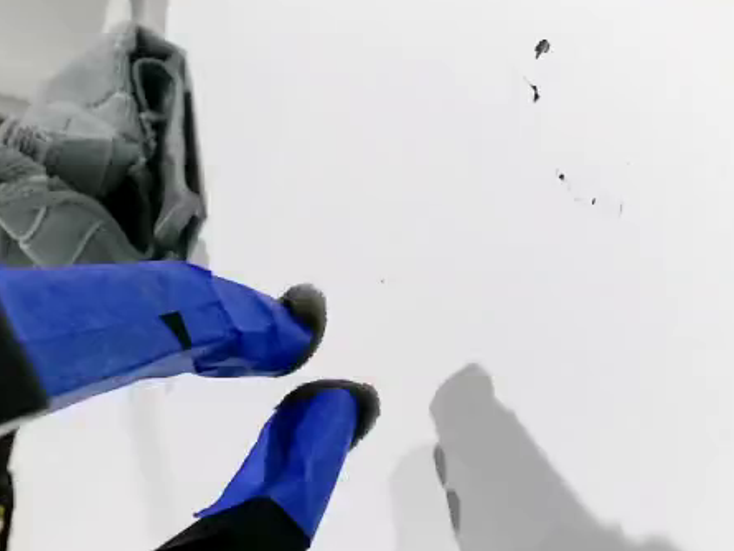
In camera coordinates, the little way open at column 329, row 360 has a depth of 205 millimetres.
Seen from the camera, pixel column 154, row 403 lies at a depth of 356 millimetres.
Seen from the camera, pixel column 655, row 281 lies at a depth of 115 millimetres.
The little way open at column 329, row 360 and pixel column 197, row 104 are 208 millimetres apart.
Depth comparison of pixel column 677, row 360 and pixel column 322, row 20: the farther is pixel column 322, row 20.
